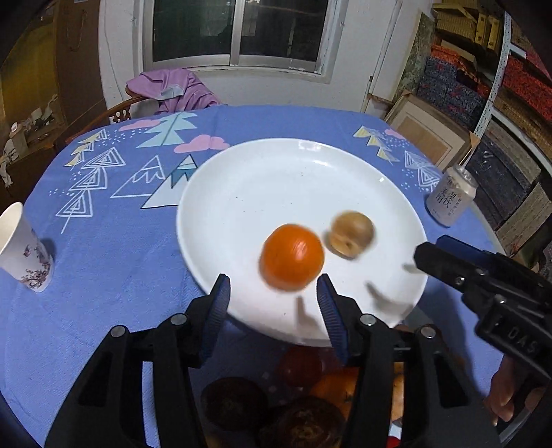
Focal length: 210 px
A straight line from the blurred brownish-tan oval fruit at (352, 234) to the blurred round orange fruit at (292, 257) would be 6.3 cm long.
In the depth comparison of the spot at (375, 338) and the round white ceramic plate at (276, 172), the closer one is the spot at (375, 338).
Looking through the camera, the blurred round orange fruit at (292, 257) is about 13.9 cm away.
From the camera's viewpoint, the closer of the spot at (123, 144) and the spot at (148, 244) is the spot at (148, 244).
